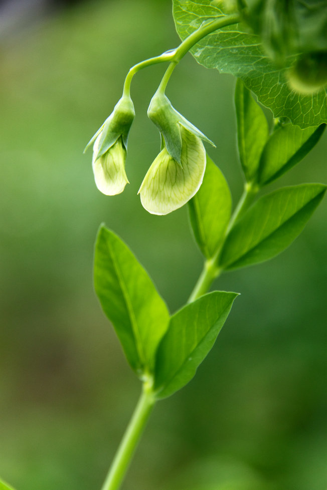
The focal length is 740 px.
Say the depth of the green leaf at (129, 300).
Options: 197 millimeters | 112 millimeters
197 millimeters
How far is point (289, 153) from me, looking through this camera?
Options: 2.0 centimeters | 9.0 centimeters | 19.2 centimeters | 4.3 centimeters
19.2 centimeters
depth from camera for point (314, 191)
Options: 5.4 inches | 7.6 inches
7.6 inches
